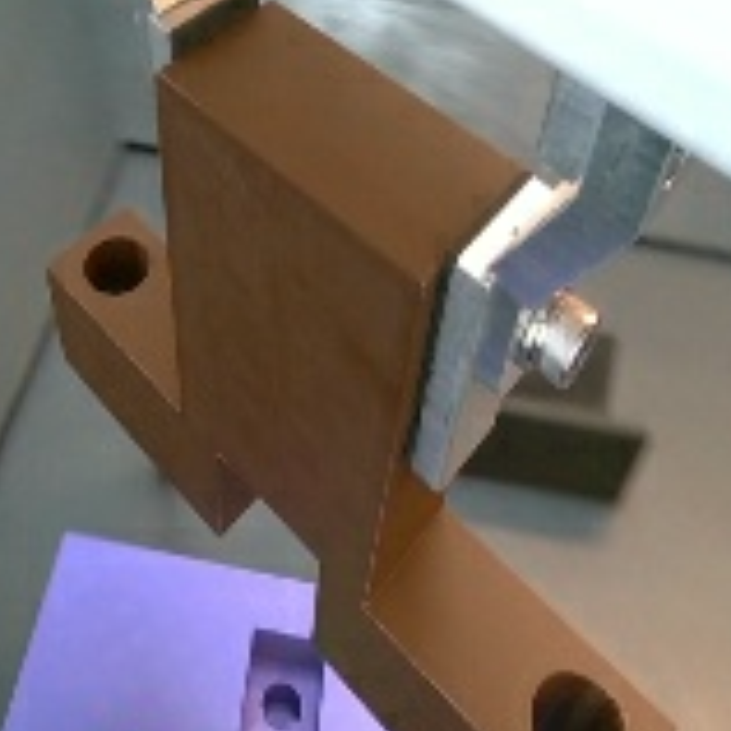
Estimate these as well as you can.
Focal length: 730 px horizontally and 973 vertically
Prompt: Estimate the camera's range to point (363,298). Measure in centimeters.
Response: Somewhere near 12.3 centimeters.

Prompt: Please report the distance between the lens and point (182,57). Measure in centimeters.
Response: 14.1 centimeters or so.

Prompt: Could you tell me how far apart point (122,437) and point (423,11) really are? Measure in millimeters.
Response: Close to 380 millimeters.

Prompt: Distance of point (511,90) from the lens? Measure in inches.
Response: I'd say 25.4 inches.

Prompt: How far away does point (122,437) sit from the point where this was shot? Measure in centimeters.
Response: Roughly 44.8 centimeters.

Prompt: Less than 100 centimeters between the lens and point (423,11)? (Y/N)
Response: Y.

